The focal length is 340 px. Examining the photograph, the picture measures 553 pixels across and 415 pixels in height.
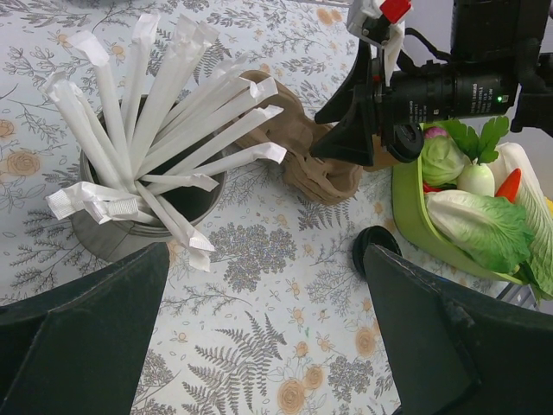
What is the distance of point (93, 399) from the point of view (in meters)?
0.088

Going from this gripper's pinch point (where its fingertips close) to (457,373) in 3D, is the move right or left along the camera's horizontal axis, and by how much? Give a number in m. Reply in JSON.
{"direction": "right", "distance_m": 0.045}

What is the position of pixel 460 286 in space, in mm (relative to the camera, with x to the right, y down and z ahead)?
(55, 22, 98)

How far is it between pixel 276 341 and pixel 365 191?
305mm

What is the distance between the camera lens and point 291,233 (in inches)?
19.06

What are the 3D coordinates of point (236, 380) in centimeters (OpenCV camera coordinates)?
(-3.8, 19.4, 38.5)

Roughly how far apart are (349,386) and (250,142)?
1.164ft

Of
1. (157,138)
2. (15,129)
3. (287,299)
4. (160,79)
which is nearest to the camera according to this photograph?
(160,79)

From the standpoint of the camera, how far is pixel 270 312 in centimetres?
43.1

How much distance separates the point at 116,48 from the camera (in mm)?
421

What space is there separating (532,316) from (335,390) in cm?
43.4

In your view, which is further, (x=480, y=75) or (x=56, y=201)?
(x=480, y=75)

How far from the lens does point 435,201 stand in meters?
0.532

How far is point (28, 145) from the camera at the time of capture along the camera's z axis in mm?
340

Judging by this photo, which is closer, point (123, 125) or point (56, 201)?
point (56, 201)

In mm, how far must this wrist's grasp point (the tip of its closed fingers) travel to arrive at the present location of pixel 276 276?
310

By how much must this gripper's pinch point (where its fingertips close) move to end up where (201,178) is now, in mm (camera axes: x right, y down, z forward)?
(-35, -35, 35)

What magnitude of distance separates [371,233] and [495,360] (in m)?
0.474

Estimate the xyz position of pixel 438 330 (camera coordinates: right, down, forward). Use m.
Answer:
(0.043, 0.031, 0.086)

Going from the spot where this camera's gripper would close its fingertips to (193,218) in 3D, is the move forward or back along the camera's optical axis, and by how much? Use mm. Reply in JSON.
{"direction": "forward", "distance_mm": 114}

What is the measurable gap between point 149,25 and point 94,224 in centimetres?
16.7

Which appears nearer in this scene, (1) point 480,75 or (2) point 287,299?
(1) point 480,75

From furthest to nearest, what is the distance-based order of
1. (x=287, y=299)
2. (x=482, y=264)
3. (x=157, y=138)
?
(x=482, y=264) > (x=287, y=299) > (x=157, y=138)

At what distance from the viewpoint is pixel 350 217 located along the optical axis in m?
0.555

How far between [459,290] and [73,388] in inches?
4.01

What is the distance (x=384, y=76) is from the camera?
321mm

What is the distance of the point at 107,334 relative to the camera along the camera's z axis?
9.6 cm
